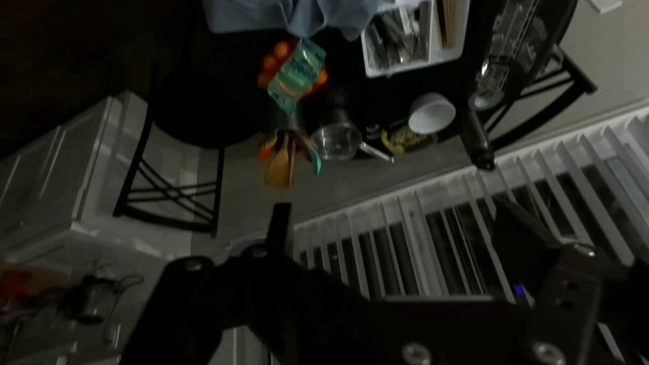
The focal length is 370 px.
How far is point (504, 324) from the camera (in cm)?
8.9
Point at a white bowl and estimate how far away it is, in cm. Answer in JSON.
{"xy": [431, 113], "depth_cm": 123.8}
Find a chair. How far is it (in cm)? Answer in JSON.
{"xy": [172, 188], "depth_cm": 187.4}
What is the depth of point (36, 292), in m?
2.071
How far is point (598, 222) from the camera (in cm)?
129.8
